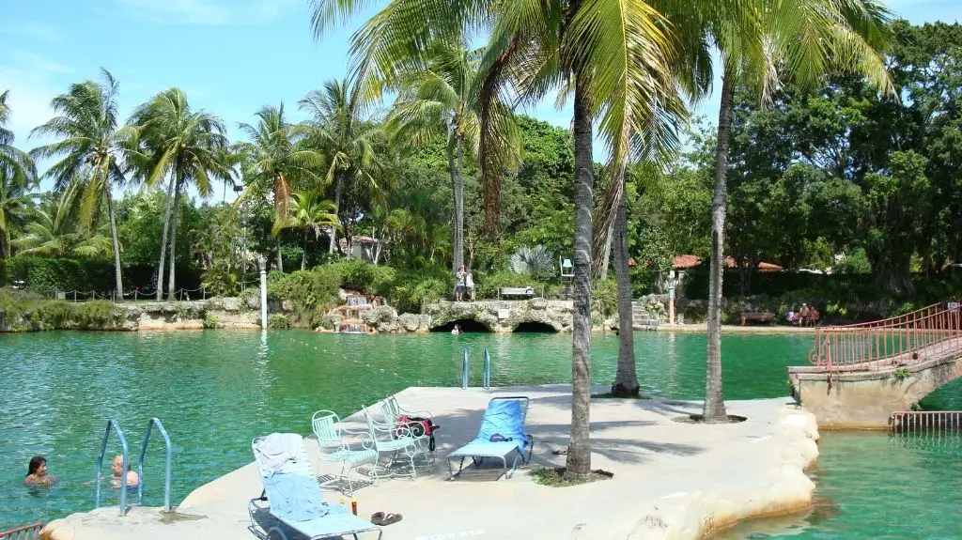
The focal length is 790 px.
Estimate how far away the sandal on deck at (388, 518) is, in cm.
753.1
